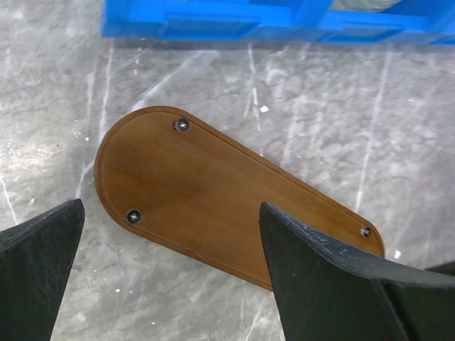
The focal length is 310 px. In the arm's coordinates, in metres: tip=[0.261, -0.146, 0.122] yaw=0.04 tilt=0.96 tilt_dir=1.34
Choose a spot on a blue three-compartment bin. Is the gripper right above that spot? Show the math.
Blue three-compartment bin: pixel (421, 21)
Spot straight below the gripper: (134, 198)
Offset right in the image ~ 0.254 m
Offset up in the image ~ 0.161 m
Image right, in the arm's axes = (cos(yaw), sin(yaw)) = (cos(0.04), sin(0.04)) = (0.999, 0.040)
Image up, in the arm's axes = (-sin(yaw), cos(yaw)) = (-0.040, 0.999)
Move = offset right * image right + offset up * image up = 0.254 * (0.999, 0.040) + 0.161 * (-0.040, 0.999) = (0.247, 0.171) m
Target = tip + move = (0.261, -0.146) + (0.247, 0.171) = (0.508, 0.025) m
Length of the move = sqrt(0.247**2 + 0.171**2) = 0.300 m
Lined up (within 0.02 m)? 0.300 >= 0.02, so no
